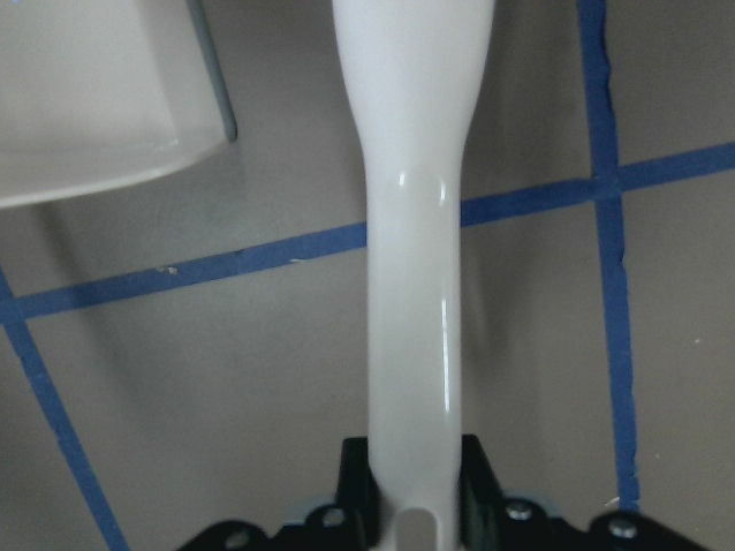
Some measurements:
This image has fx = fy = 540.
(1) What's the depth of point 421,444 in this frame? [centimetres]
Solution: 13.5 cm
(2) What's the depth of point 627,346 in this frame? [centimetres]
Solution: 21.6 cm
(3) What's the depth of point 539,242 in this frame? [centimetres]
Solution: 20.3 cm
(4) What's the depth of point 96,87 in this frame? [centimetres]
Solution: 18.3 cm
(5) What's the depth of point 399,67 in this frame? [centimetres]
Solution: 13.1 cm
(6) What's the depth of point 138,481 in this frame? [centimetres]
Solution: 24.1 cm
(7) Tell me the distance between the camera and point 296,119. [centimetres]
Solution: 18.9 cm
